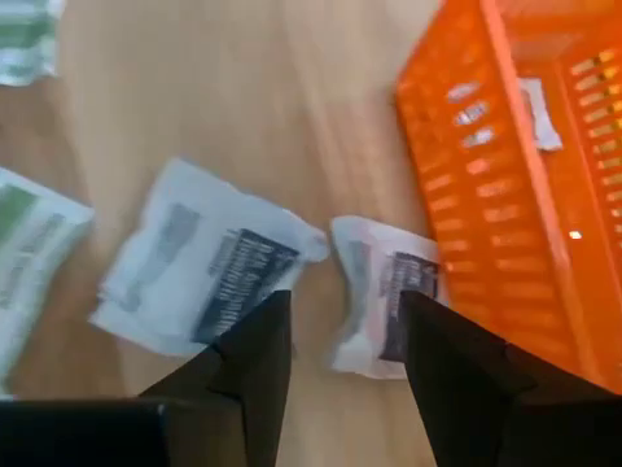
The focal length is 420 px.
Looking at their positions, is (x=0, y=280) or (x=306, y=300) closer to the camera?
(x=0, y=280)

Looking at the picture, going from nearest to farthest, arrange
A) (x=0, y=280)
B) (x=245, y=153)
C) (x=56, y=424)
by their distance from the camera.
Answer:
1. (x=56, y=424)
2. (x=0, y=280)
3. (x=245, y=153)

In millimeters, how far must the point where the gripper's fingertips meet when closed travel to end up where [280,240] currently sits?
33

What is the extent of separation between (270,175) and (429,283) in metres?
0.066

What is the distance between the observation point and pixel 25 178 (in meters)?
0.107

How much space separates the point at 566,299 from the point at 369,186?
7.0cm

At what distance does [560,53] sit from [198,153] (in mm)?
152

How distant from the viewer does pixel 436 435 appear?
83 mm

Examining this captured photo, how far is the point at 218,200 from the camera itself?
0.410 feet

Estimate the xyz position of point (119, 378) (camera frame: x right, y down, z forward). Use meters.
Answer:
(-0.050, 0.038, 0.110)

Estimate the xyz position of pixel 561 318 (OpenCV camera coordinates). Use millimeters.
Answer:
(59, 20, 98)

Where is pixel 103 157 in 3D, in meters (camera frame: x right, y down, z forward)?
(-0.057, -0.021, 0.115)

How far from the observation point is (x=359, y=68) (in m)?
0.149

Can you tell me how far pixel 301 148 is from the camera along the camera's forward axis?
0.451 feet

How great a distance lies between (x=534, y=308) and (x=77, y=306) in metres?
0.118

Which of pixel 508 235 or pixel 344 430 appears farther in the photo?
pixel 344 430

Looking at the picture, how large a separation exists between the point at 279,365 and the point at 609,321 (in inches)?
6.34

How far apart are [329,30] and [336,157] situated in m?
0.046

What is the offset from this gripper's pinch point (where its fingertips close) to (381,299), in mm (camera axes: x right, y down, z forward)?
(13, 3, 30)

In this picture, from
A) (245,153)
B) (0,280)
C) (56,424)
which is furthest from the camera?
(245,153)

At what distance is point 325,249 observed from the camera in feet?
0.446

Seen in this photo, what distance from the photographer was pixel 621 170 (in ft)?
0.566

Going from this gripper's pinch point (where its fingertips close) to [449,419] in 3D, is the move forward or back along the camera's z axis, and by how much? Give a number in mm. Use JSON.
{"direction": "back", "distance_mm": 33}

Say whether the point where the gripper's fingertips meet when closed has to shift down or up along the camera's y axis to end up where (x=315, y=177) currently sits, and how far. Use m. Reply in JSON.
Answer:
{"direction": "up", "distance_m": 0.037}

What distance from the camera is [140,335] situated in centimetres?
11.3

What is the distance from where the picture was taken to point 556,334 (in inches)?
3.97

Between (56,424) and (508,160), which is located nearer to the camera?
(56,424)
